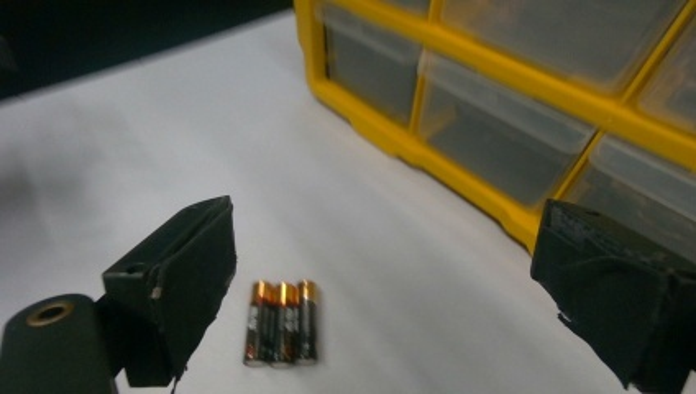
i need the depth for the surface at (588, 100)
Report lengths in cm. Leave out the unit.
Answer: 18.3
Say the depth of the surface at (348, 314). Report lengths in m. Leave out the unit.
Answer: 0.234
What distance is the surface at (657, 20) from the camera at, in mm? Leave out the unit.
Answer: 153
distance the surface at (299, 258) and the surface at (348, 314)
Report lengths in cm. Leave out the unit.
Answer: 5.5
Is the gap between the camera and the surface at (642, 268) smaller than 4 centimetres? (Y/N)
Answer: N
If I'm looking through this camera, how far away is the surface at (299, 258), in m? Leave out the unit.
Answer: 0.261
